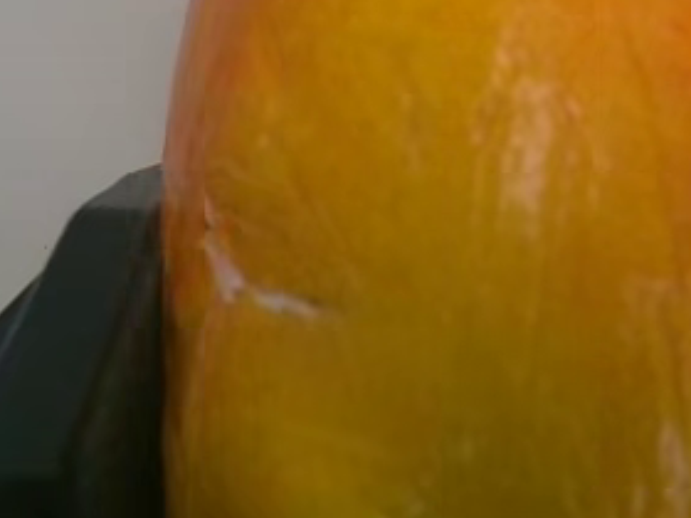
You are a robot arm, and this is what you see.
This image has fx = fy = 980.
Query: what depth is the surface at column 307, row 292 at
In m, please.
Result: Seen from the camera, the surface at column 307, row 292 lies at a depth of 0.059 metres.
Query: the depth at the surface at column 349, row 178 in m?
Result: The surface at column 349, row 178 lies at roughly 0.058 metres from the camera.
Query: Work out how far the surface at column 144, row 504 is from the camera's viewpoint. In m, please.
Result: Looking through the camera, the surface at column 144, row 504 is about 0.067 metres away.
Query: Distance, the surface at column 3, row 376 to the surface at column 307, row 292 in m?
Result: The 3D distance between the surface at column 3, row 376 and the surface at column 307, row 292 comes to 0.019 metres.
Query: i need the depth for the surface at column 132, row 464
In m, please.
Result: The surface at column 132, row 464 appears at a camera distance of 0.064 metres.
Query: Based on this photo, what's the distance between the surface at column 132, row 464 and the surface at column 349, row 178 in m?
Result: The actual distance between the surface at column 132, row 464 and the surface at column 349, row 178 is close to 0.023 metres.
Query: What's the range from the camera to the surface at column 521, row 393 in m?
Result: The surface at column 521, row 393 has a depth from the camera of 0.056 metres.
